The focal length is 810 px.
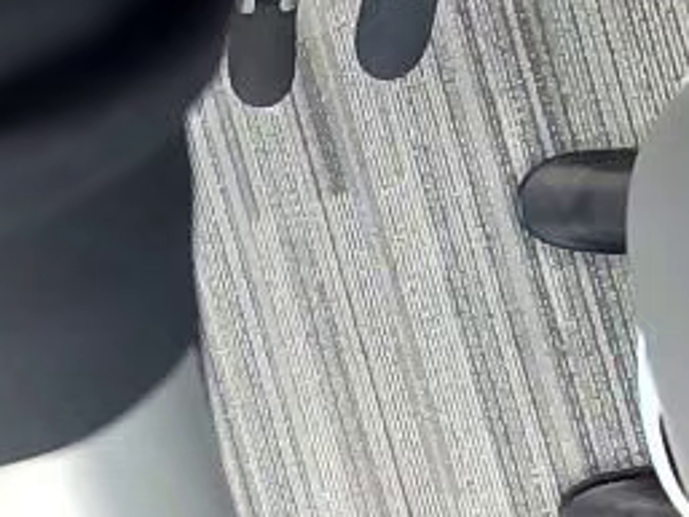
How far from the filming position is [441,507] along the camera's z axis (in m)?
0.624

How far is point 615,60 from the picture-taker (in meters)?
0.575

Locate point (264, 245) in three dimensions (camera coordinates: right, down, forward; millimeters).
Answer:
(-61, -11, 619)

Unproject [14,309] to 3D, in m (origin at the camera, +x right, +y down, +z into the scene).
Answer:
(-0.022, 0.003, 0.052)

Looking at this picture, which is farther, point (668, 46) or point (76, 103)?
point (668, 46)

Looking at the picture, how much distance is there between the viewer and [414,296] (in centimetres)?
60.8

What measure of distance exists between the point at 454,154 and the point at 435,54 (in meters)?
0.069

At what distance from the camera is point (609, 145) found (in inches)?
22.86

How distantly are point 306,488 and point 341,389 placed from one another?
0.276ft

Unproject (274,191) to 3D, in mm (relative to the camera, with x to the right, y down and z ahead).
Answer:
(-53, -51, 612)

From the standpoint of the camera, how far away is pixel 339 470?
630mm

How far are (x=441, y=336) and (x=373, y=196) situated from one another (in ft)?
0.359

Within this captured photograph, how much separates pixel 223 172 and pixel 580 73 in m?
0.246

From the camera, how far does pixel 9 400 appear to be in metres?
0.056

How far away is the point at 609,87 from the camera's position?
0.577m

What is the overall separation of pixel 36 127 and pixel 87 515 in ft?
0.115

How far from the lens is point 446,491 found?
622mm

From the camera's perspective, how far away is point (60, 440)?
0.197ft
